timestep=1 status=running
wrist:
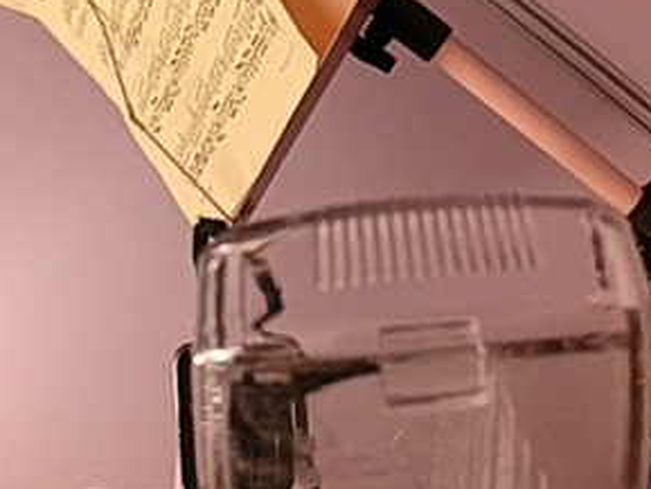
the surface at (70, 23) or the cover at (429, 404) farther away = the surface at (70, 23)
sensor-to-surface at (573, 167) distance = 0.411 meters
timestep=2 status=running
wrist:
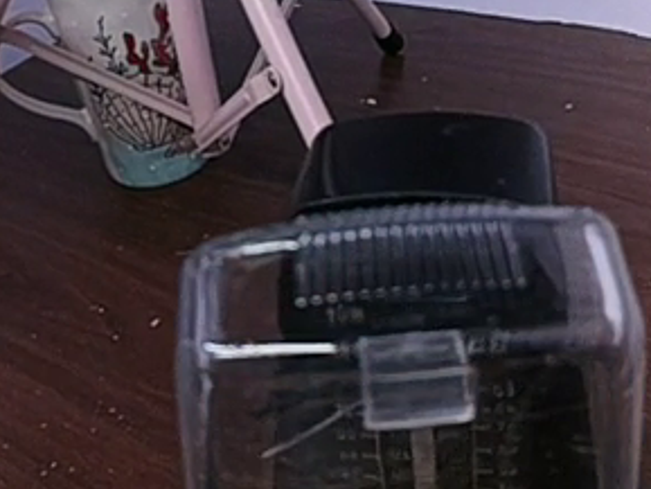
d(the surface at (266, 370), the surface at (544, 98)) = 0.477 meters
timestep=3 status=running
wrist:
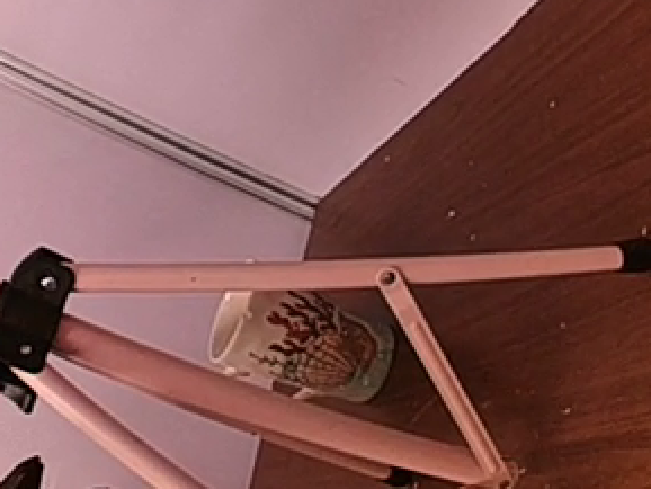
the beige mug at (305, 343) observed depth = 0.619 meters
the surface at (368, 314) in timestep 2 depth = 0.068 meters
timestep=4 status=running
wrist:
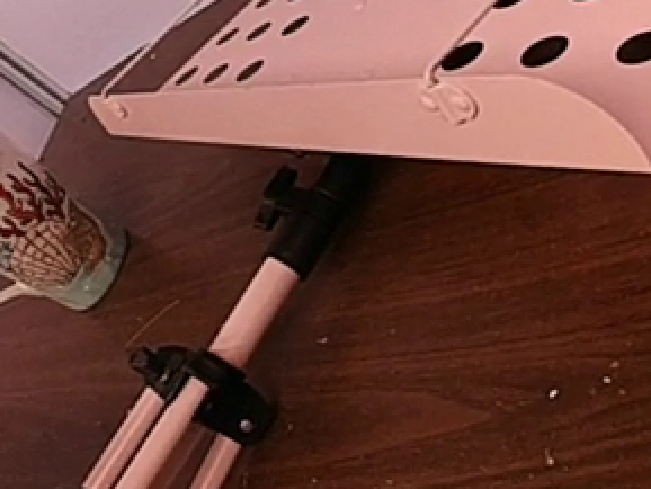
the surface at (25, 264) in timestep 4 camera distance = 0.516 meters
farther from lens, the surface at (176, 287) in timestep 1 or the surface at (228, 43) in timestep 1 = the surface at (176, 287) in timestep 1
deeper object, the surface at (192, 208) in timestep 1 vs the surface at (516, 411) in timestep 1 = the surface at (192, 208) in timestep 1
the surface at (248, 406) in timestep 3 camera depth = 0.349 meters
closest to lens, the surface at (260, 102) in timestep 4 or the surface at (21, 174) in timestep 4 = the surface at (260, 102) in timestep 4
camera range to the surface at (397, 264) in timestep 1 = 0.071 meters
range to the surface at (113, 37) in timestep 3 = 0.865 meters
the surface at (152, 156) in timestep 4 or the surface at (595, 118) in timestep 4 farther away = the surface at (152, 156) in timestep 4
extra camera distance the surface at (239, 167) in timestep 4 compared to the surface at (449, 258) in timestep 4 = 0.169 meters
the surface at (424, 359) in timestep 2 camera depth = 0.068 meters
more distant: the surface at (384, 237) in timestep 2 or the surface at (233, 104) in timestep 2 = the surface at (233, 104) in timestep 2
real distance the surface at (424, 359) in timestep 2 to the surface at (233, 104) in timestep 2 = 0.287 meters
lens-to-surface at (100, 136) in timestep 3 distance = 0.998 meters
